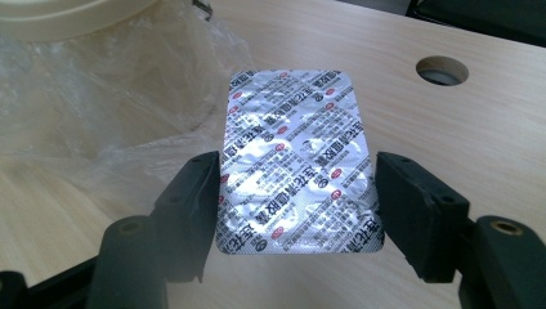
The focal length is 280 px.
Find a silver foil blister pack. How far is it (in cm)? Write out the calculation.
Pixel: (298, 206)
Endpoints: (223, 161), (370, 161)
Span in the image = 370 − 223 = 147 px
Actual span ≈ 4.9 cm
Depth = focal length × actual span / span in the image = 280 × 4.9 / 147 = 9.3 cm
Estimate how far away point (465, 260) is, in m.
0.07
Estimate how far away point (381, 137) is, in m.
0.24
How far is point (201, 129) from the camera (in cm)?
26.3
